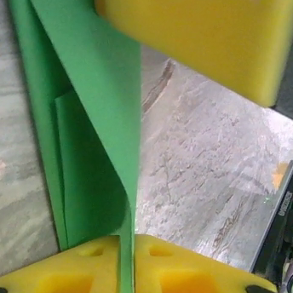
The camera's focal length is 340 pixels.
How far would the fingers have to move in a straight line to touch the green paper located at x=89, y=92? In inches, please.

About 1.8 in

